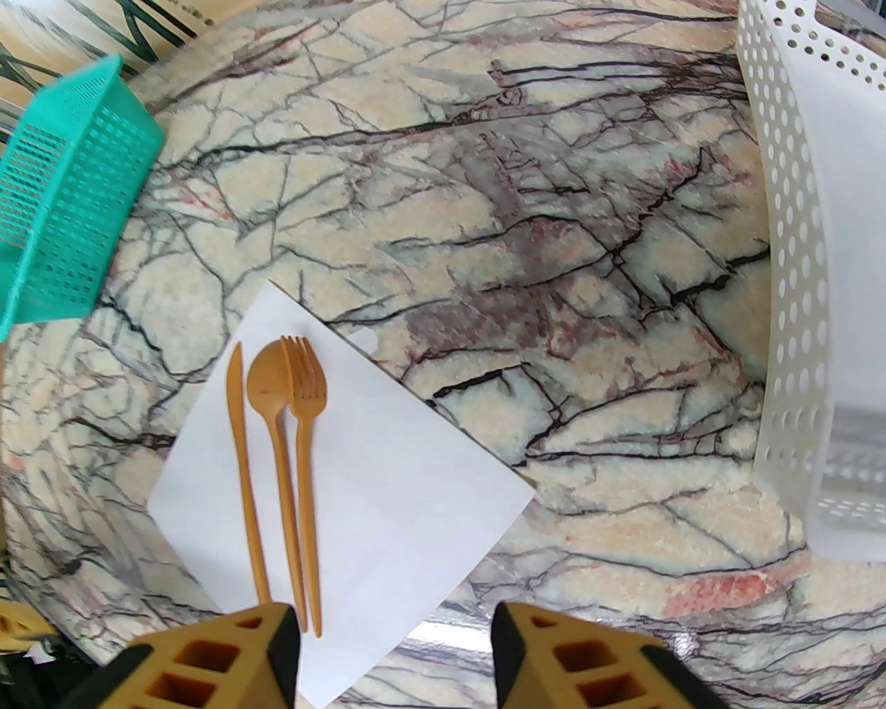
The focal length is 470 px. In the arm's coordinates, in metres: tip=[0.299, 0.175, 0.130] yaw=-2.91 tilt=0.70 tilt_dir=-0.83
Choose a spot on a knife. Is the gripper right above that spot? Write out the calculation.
Knife: at (235, 368)
Going straight down, the gripper lands at: (511, 492)
Offset right in the image ≈ -0.168 m
Offset up in the image ≈ 0.067 m
Image right, in the arm's axes = (cos(yaw), sin(yaw)) = (cos(-2.91), sin(-2.91)) = (-0.973, -0.230)
Image up, in the arm's axes = (-sin(yaw), cos(yaw)) = (0.230, -0.973)
Move = offset right · image right + offset up · image up = -0.168 · (-0.973, -0.230) + 0.067 · (0.230, -0.973) = (0.179, -0.027) m
Target = tip + move = (0.299, 0.175) + (0.179, -0.027) = (0.478, 0.148) m
Length of the move = √(0.179² + (-0.027)²) = 0.181 m
Lined up (within 0.02 m)? 0.181 ≥ 0.02, so no
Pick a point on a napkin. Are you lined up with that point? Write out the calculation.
Napkin: at (413, 503)
Going straight down, the gripper lands at: (511, 492)
Offset right in the image ≈ -0.049 m
Offset up in the image ≈ -0.007 m
Image right, in the arm's axes = (cos(yaw), sin(yaw)) = (cos(-2.91), sin(-2.91)) = (-0.973, -0.230)
Image up, in the arm's axes = (-sin(yaw), cos(yaw)) = (0.230, -0.973)
Move = offset right · image right + offset up · image up = -0.049 · (-0.973, -0.230) + (-0.007) · (0.230, -0.973) = (0.046, 0.018) m
Target = tip + move = (0.299, 0.175) + (0.046, 0.018) = (0.345, 0.193) m
Length of the move = √(0.046² + 0.018²) = 0.049 m
Lined up (within 0.02 m)? 0.049 ≥ 0.02, so no
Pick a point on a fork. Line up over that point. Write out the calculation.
Fork: at (306, 372)
Going straight down, the gripper lands at: (511, 492)
Offset right in the image ≈ -0.109 m
Offset up in the image ≈ 0.062 m
Image right, in the arm's axes = (cos(yaw), sin(yaw)) = (cos(-2.91), sin(-2.91)) = (-0.973, -0.230)
Image up, in the arm's axes = (-sin(yaw), cos(yaw)) = (0.230, -0.973)
Move = offset right · image right + offset up · image up = -0.109 · (-0.973, -0.230) + 0.062 · (0.230, -0.973) = (0.120, -0.035) m
Target = tip + move = (0.299, 0.175) + (0.120, -0.035) = (0.419, 0.140) m
Length of the move = √(0.120² + (-0.035)²) = 0.125 m
Lined up before moving (within 0.02 m)? 0.125 ≥ 0.02, so no
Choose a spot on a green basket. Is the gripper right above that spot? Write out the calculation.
Green basket: at (84, 146)
Going straight down, the gripper lands at: (511, 492)
Offset right in the image ≈ -0.287 m
Offset up in the image ≈ 0.240 m
Image right, in the arm's axes = (cos(yaw), sin(yaw)) = (cos(-2.91), sin(-2.91)) = (-0.973, -0.230)
Image up, in the arm's axes = (-sin(yaw), cos(yaw)) = (0.230, -0.973)
Move = offset right · image right + offset up · image up = -0.287 · (-0.973, -0.230) + 0.240 · (0.230, -0.973) = (0.334, -0.168) m
Target = tip + move = (0.299, 0.175) + (0.334, -0.168) = (0.633, 0.007) m
Length of the move = √(0.334² + (-0.168)²) = 0.374 m
Lined up (within 0.02 m)? 0.374 ≥ 0.02, so no
